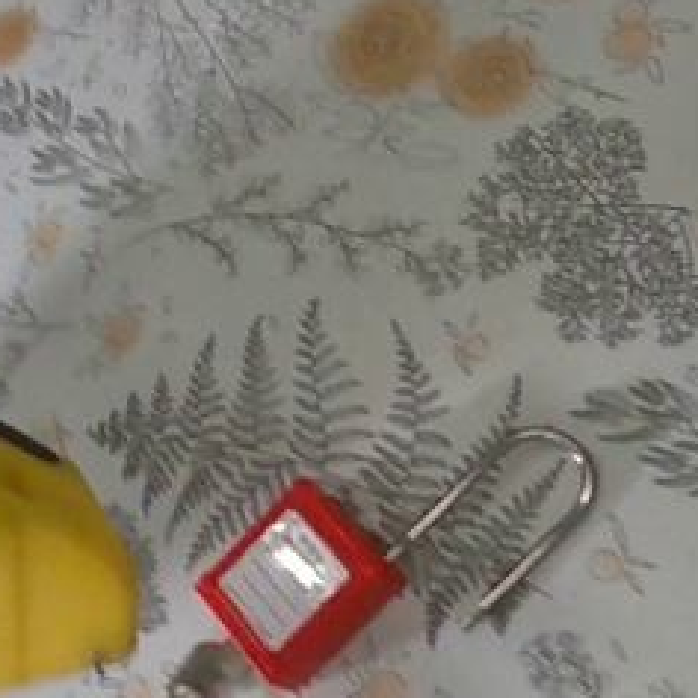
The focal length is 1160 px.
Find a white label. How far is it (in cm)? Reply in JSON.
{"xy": [288, 575], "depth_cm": 31.4}
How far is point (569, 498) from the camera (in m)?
0.305
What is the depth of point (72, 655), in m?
0.176
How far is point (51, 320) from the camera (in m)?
0.413
